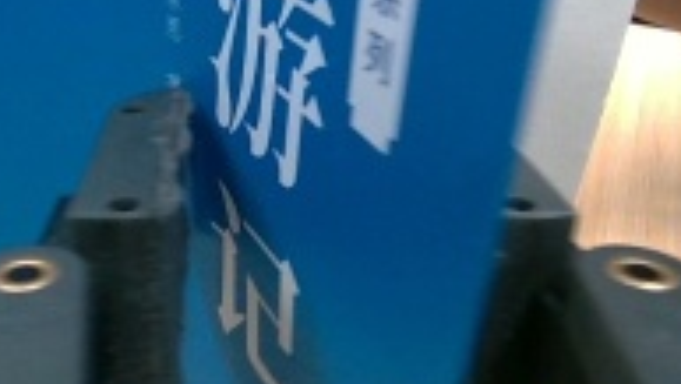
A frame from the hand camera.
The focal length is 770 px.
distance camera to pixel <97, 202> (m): 0.078
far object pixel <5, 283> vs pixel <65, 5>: pixel <65, 5>
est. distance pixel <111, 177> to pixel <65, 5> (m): 0.051
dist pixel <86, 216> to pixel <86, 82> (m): 0.057
